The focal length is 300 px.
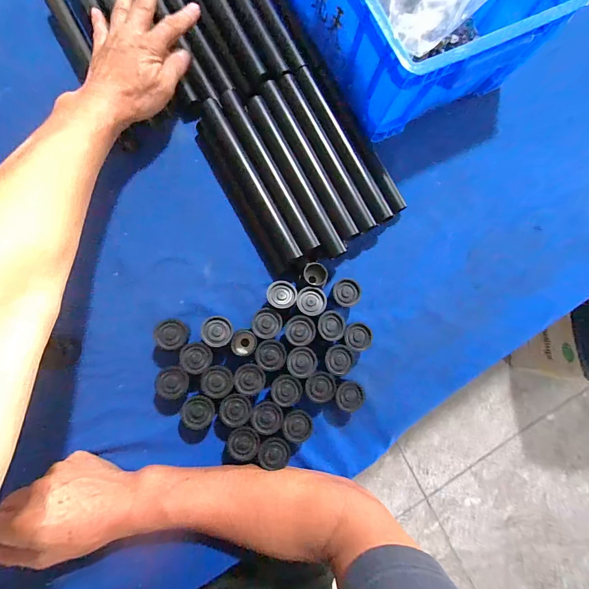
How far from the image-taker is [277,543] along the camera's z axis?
0.955 ft

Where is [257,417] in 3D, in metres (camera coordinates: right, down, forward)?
(-0.041, 0.138, 0.339)

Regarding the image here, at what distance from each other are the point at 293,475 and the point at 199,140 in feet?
1.371

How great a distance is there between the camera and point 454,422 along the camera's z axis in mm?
1091

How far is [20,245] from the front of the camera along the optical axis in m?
0.227

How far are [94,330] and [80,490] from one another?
0.539 ft

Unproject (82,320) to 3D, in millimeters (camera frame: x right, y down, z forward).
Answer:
(-251, 31, 358)

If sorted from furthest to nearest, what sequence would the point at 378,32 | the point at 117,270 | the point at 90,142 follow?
1. the point at 117,270
2. the point at 378,32
3. the point at 90,142

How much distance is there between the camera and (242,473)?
323 millimetres

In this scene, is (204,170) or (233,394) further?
(204,170)

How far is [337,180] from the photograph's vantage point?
0.378m

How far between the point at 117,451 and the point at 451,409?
3.582 feet

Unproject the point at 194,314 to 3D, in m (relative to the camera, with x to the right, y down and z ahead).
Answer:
(-0.126, 0.026, 0.380)

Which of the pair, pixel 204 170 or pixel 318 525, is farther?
pixel 204 170

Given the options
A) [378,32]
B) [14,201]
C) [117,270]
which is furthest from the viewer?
[117,270]

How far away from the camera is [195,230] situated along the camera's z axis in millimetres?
391

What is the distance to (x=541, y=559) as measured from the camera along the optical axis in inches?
42.18

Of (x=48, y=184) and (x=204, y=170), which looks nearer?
(x=48, y=184)

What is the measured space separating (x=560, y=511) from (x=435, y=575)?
4.273 feet

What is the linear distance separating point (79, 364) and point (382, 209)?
40.6 centimetres

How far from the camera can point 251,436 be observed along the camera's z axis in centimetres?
33.5

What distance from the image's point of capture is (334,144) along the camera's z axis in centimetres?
38.2

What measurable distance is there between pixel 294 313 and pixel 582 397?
4.192 ft
